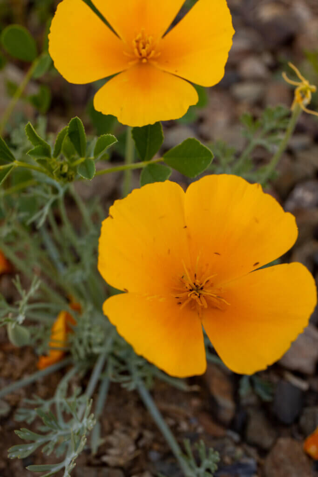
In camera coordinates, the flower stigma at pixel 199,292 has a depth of 156 millimeters.
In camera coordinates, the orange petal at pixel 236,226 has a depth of 156 millimeters.
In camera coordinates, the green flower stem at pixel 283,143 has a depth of 179 millimeters.
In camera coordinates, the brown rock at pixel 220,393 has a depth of 214 millimeters.
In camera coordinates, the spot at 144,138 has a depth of 164 millimeters.
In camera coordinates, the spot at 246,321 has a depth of 153 millimeters.
